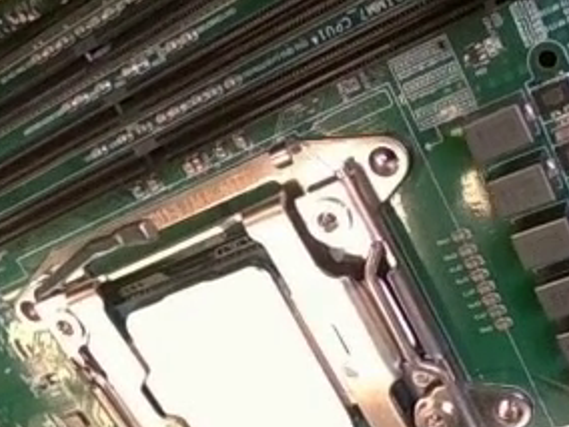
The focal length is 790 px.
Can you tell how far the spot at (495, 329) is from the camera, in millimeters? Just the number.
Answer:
146
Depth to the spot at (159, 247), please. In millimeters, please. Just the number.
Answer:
164
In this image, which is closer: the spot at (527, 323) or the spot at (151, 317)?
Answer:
spot at (527, 323)
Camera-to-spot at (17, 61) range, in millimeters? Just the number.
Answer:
159
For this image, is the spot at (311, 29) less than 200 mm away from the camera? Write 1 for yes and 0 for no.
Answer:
1
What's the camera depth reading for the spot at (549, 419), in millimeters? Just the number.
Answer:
149
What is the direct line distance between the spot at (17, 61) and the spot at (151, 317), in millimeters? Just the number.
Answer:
55
